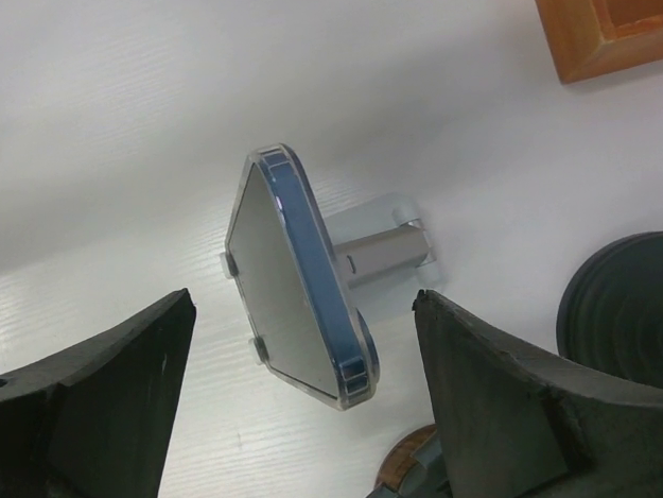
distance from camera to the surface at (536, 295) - 10 inches
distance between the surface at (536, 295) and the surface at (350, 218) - 4 inches
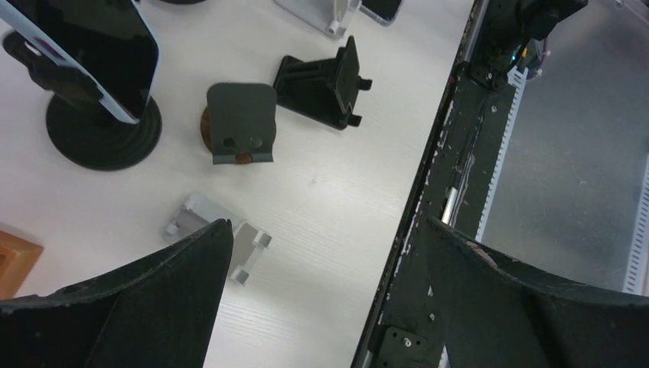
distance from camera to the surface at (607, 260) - 24 inches
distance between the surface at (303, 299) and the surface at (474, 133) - 15 inches
